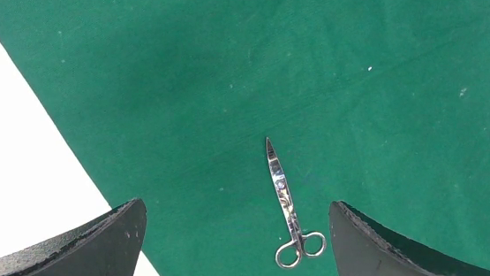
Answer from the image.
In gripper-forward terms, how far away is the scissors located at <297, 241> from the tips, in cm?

7.7 cm along the approach axis.

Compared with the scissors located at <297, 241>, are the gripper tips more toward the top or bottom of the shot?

The gripper tips are nearer the top of the shot than the scissors located at <297, 241>.

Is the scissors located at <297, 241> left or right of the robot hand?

right

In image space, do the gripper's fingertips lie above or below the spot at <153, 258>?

The gripper's fingertips appear above the spot at <153, 258> in the picture.

